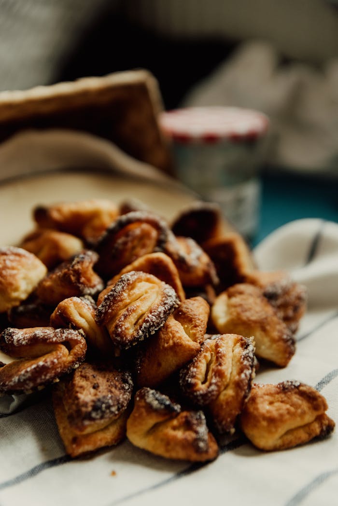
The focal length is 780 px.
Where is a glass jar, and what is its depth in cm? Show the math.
Location: (221, 158)
Endpoints: (194, 107), (256, 229)
Apparent size = √((256 - 194)² + (229 - 107)²) = 137 px
Real size ≈ 9.4 cm
Distance from the camera = focal length × real size / apparent size = 780 × 9.4 / 137 = 53.5 cm
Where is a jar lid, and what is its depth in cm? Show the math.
Location: (213, 124)
Endpoints: (161, 124), (268, 124)
Apparent size = 268 - 161 = 107 px
Real size ≈ 7.3 cm
Distance from the camera = focal length × real size / apparent size = 780 × 7.3 / 107 = 53.2 cm
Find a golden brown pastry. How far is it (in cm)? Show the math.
Location: (220, 378)
Endpoints: (217, 430), (228, 334)
Apparent size = √((228 - 217)² + (430 - 334)²) = 97 px
Real size ≈ 4.3 cm
Distance from the camera = focal length × real size / apparent size = 780 × 4.3 / 97 = 34.6 cm
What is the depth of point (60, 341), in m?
0.345
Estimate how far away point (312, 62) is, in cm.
64.9
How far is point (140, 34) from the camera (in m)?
0.687
